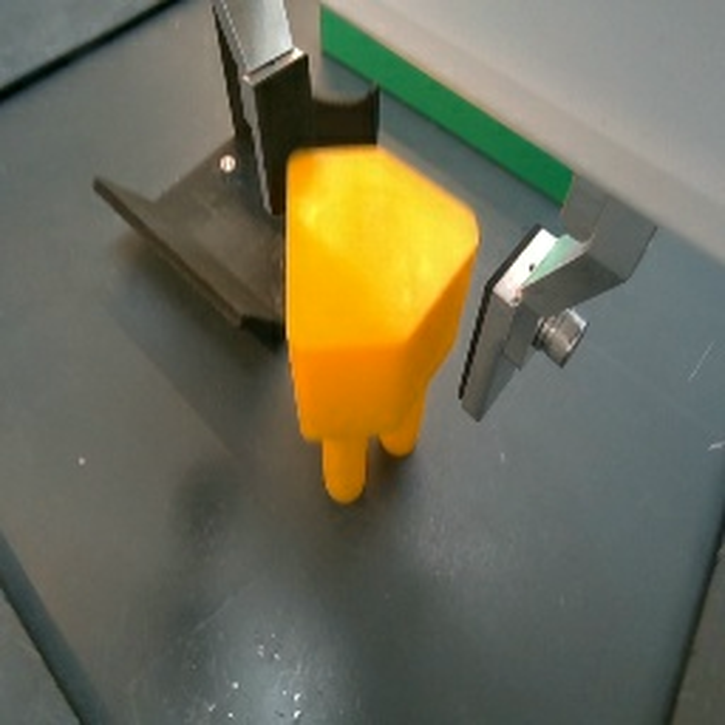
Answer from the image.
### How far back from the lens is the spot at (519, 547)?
0.194 m

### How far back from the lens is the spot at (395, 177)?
0.145 m

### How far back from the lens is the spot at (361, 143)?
0.236 m

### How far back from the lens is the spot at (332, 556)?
0.192 m

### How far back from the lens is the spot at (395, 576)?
0.189 m

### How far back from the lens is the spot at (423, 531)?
0.197 m

